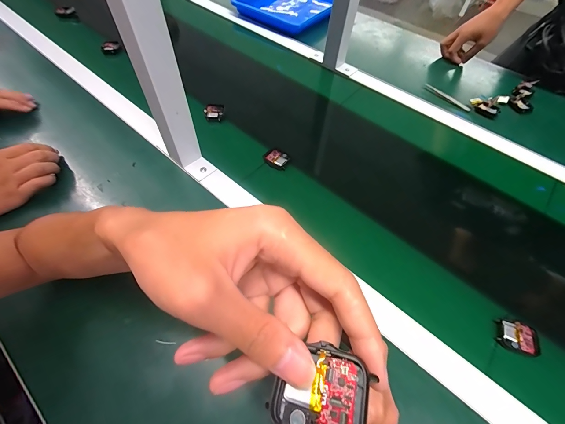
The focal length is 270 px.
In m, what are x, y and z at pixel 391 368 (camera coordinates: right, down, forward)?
(0.125, 0.180, 0.312)

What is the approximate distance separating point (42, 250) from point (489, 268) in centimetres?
133.8

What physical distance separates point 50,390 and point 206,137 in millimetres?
430

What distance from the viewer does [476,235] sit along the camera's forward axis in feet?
3.220

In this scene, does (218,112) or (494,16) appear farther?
(494,16)

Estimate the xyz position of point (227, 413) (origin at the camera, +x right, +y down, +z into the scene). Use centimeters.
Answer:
(-5.8, 21.5, 29.0)

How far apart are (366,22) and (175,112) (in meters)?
0.715

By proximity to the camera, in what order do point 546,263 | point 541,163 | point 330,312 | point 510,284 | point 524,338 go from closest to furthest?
point 330,312 → point 524,338 → point 541,163 → point 546,263 → point 510,284

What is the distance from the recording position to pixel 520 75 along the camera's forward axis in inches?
28.06

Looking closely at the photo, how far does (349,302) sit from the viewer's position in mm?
125

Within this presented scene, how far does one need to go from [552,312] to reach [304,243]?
4.307ft

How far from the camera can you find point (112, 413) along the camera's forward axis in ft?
0.923

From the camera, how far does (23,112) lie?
493mm

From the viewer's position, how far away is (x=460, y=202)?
3.083 feet

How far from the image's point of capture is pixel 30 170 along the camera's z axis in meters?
0.387

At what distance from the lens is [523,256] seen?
3.307ft

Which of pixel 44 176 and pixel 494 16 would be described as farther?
pixel 494 16

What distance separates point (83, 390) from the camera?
0.288 metres

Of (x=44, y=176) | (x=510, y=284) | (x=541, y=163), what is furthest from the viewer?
(x=510, y=284)

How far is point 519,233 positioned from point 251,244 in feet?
3.630

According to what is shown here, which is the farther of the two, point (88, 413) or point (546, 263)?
point (546, 263)

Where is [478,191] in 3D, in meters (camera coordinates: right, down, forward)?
(0.639, -0.065, 0.891)
